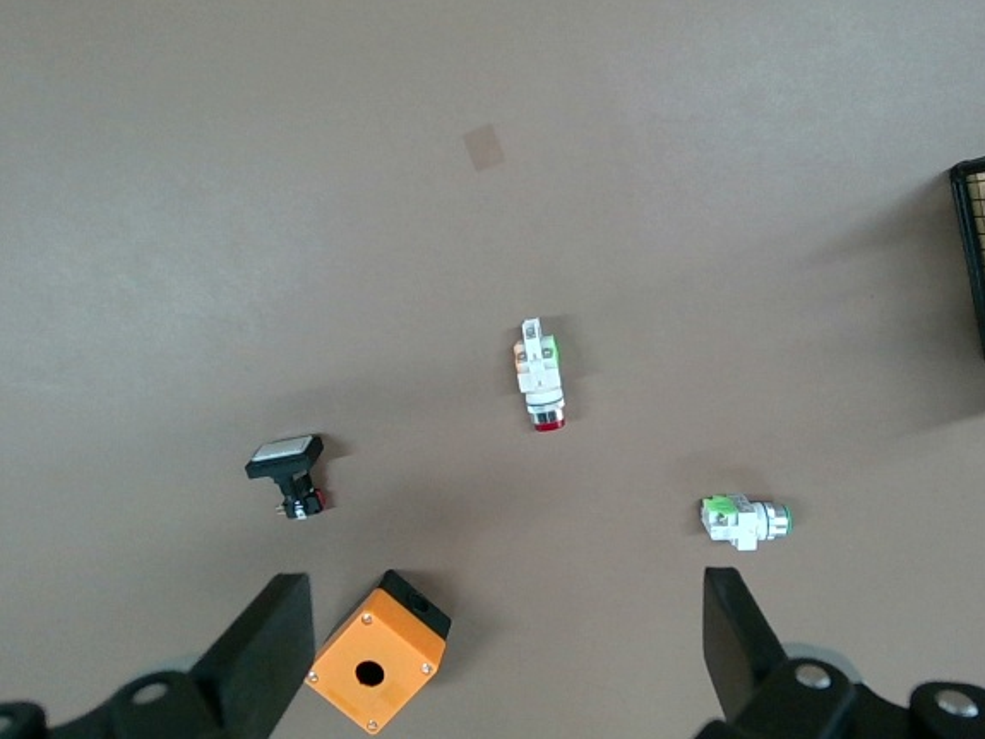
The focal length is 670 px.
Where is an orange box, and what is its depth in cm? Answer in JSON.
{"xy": [377, 655], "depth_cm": 48.8}
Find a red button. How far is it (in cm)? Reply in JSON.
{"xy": [543, 395], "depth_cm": 48.5}
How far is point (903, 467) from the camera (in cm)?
52.6
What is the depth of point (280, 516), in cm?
54.2
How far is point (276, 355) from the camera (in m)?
0.520
